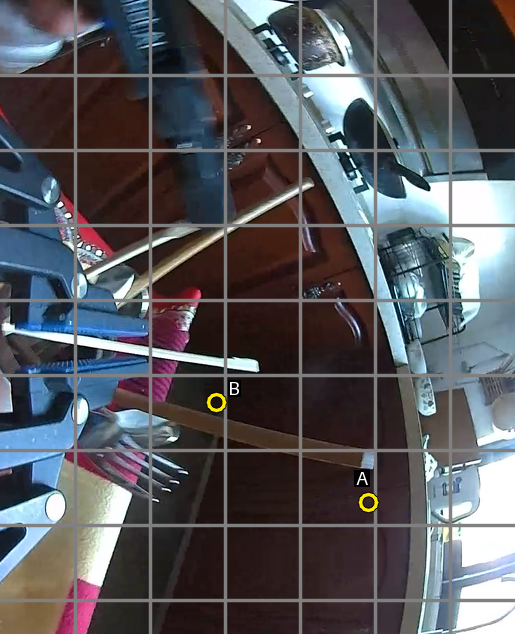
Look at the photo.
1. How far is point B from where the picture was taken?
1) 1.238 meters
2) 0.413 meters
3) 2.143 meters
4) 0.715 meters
1
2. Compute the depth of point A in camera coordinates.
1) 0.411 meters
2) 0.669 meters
2
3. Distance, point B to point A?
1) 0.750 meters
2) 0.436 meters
1
